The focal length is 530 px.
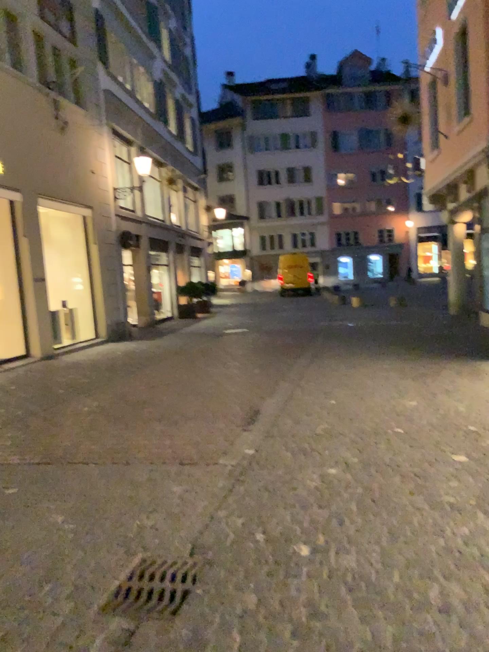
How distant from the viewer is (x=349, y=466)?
12.2 feet

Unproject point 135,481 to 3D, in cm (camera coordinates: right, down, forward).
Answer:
(-77, 115, 378)

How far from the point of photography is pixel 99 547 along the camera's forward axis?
2.83 metres

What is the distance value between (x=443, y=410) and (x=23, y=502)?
340cm

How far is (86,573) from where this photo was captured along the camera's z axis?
8.48 ft

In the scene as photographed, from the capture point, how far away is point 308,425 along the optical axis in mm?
4648

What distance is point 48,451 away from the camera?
4582 mm

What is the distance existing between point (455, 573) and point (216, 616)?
1.04 meters

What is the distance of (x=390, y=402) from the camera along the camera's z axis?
4977 mm

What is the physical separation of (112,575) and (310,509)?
3.84 ft

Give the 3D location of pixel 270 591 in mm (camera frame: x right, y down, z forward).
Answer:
(116, 1188, 2328)

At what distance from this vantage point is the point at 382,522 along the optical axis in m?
2.85

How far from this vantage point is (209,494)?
3.47 meters

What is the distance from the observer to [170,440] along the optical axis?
15.1 feet

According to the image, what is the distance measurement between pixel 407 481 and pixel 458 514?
1.63ft

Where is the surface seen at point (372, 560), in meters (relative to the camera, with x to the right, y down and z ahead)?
(0.59, 1.12, 2.47)
